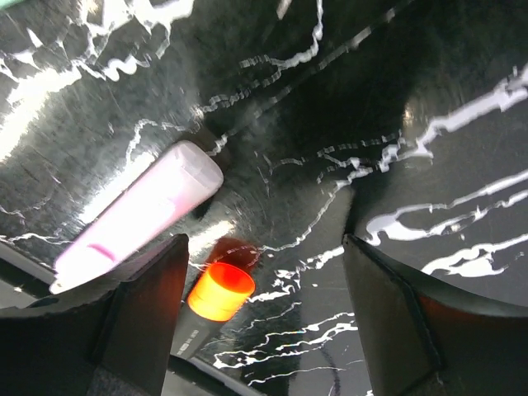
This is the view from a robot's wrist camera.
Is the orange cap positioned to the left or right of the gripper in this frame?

left

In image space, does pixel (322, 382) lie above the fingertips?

no

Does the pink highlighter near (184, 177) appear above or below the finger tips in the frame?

above

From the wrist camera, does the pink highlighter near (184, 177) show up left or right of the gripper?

left

